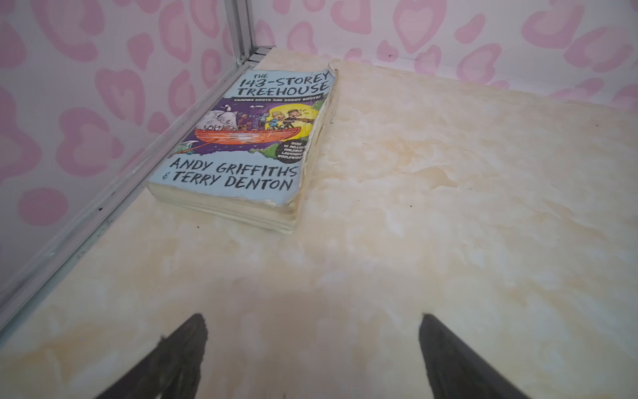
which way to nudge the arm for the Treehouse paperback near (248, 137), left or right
left
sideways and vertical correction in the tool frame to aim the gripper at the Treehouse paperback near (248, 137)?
0.06m to the left, 0.04m up
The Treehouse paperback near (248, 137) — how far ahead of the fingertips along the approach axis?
0.15m
